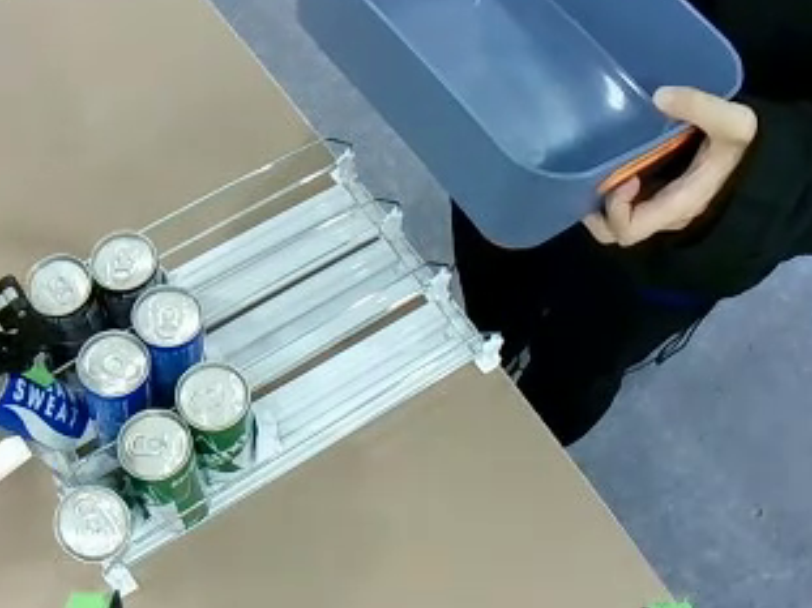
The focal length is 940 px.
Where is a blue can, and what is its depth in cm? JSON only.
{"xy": [56, 429], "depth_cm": 65.2}
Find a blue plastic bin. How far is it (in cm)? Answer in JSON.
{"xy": [502, 30], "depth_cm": 65.0}
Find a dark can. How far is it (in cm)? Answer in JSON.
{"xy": [113, 364], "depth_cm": 64.4}
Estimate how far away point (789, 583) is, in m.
1.687
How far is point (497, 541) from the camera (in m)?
0.753
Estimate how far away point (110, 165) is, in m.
0.875
